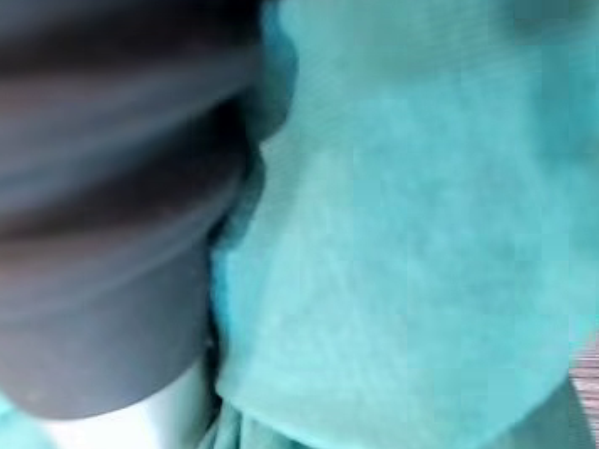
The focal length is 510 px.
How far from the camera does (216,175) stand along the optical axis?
2.83 inches

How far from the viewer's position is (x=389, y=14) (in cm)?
6.8

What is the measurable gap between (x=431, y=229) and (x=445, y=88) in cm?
1.9

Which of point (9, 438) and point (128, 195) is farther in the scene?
point (9, 438)

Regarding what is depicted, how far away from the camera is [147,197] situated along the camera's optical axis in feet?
0.218

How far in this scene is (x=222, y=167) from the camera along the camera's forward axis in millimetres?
73

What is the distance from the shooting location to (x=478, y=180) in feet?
0.236

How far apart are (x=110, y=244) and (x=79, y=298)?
10mm

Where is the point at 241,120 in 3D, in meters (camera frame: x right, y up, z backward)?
(-0.009, 0.015, -0.079)

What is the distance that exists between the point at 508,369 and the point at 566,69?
1.66 inches

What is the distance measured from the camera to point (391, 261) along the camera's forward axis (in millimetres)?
79

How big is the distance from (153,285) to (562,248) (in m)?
0.060

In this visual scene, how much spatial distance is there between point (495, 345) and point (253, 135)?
4.8cm

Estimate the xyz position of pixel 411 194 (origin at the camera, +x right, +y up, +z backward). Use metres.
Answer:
(0.016, 0.004, -0.074)

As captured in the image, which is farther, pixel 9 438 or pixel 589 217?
pixel 9 438

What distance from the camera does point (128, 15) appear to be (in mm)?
58

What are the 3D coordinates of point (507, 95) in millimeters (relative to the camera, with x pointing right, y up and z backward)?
(26, 16, -68)

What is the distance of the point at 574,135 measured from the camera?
72 mm

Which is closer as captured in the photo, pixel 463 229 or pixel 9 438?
pixel 463 229

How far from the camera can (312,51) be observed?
71 mm

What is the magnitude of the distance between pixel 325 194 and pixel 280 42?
0.021 m
